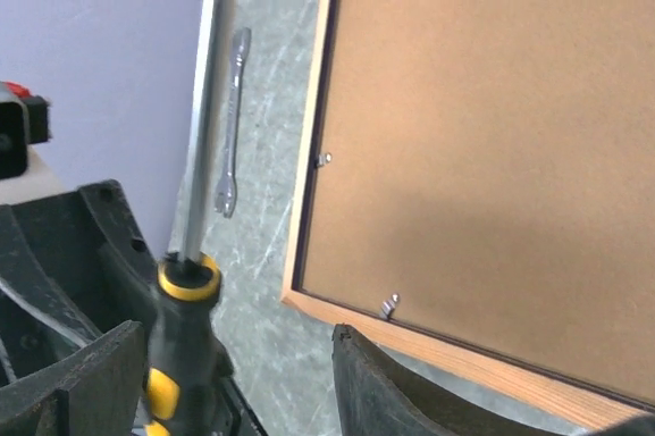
Does the screwdriver at pixel (185, 351) sit on the left-hand side of the gripper in this picture? (yes/no)
Answer:
yes
